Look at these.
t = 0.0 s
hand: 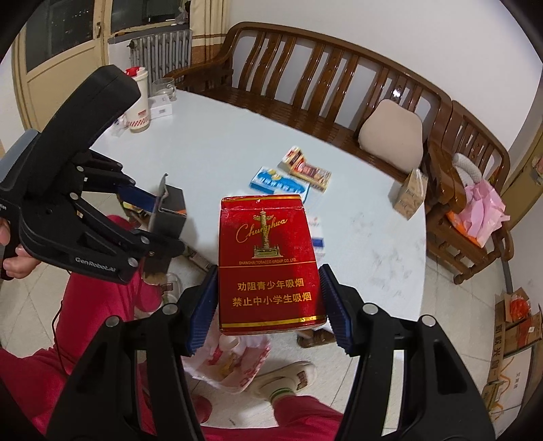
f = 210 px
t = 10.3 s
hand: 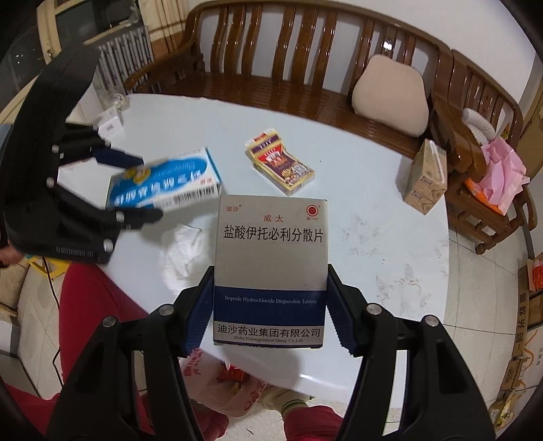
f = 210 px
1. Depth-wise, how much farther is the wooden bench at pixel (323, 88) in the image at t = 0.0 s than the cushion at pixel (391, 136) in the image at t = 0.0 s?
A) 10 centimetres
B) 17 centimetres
B)
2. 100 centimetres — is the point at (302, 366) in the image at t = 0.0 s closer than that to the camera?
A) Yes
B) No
A)
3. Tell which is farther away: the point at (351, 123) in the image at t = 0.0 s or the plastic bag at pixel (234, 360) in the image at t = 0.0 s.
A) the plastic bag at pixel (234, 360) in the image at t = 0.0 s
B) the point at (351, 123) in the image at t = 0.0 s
B)
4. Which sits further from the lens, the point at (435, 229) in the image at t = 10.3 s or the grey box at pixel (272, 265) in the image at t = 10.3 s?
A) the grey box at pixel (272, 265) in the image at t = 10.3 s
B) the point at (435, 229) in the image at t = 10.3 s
B)
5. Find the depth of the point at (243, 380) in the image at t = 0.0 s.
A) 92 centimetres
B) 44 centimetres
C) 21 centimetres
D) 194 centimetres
B)
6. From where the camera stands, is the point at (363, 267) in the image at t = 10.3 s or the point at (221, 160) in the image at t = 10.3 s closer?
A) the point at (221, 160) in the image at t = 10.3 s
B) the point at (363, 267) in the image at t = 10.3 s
B)
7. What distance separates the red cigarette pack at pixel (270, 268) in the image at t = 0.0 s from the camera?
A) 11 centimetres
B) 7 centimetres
A)
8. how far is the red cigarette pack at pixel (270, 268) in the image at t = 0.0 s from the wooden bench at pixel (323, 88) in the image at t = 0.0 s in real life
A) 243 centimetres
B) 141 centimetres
B)
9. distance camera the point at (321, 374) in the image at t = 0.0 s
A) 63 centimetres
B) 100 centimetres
A)
